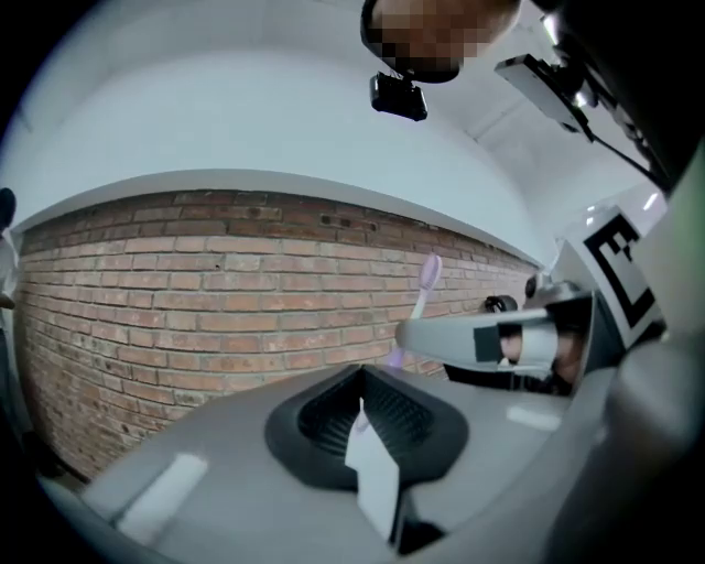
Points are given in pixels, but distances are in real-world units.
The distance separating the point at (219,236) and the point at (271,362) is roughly 404 millimeters.
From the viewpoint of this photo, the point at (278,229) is 484 millimeters away.
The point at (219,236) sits 410 millimeters from the camera.
